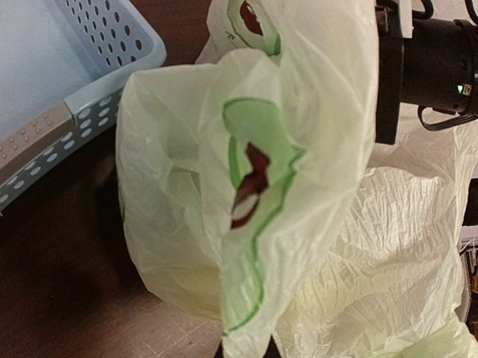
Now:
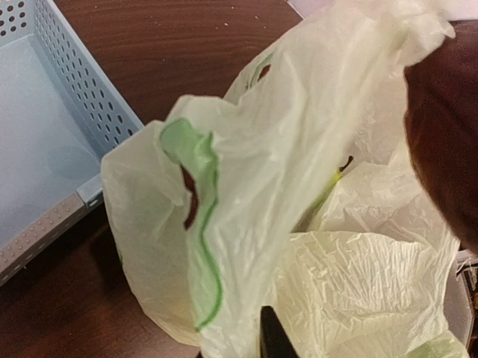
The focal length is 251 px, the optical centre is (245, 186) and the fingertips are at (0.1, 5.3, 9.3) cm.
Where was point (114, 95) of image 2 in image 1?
[124, 3]
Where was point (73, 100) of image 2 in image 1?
[65, 16]
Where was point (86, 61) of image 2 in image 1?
out of view
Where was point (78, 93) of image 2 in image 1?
[72, 8]
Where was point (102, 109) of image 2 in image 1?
[105, 24]
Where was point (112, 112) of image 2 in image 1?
[117, 24]
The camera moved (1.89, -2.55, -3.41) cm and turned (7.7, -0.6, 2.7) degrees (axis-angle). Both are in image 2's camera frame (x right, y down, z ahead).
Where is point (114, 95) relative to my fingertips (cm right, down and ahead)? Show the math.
Match in image 1: (124, 3)
Lens distortion: too large to triangulate
Depth by eye ≈ 16.2 cm
Right of the camera ≈ -9.7 cm
Down from the camera ≈ -6.8 cm
Offset = (right, down, depth) - fingertips = (-9.7, -6.8, 16.2) - (0.1, 5.3, 9.3) = (-9.8, -12.1, 6.9) cm
Between the fingers? no
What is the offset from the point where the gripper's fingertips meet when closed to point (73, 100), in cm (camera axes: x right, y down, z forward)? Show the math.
Match in image 1: (65, 16)
Lens distortion: too large to triangulate
Depth by eye ≈ 21.6 cm
Right of the camera ≈ -18.4 cm
Down from the camera ≈ -9.3 cm
Offset = (right, down, depth) - fingertips = (-18.4, -9.3, 21.6) - (0.1, 5.3, 9.3) = (-18.5, -14.6, 12.3) cm
Between the fingers? no
